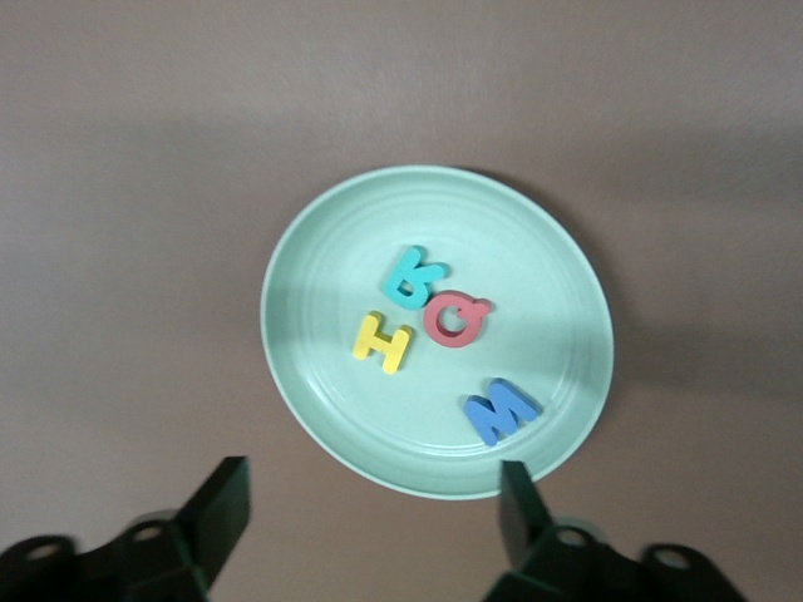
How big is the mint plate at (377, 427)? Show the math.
Real size ≈ 19.7 cm
Edge pixels: (262, 332), (611, 332)
Size in pixels = 611 − 262 = 349 px
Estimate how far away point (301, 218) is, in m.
0.264
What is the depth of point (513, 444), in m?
0.287
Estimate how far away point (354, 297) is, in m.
0.294
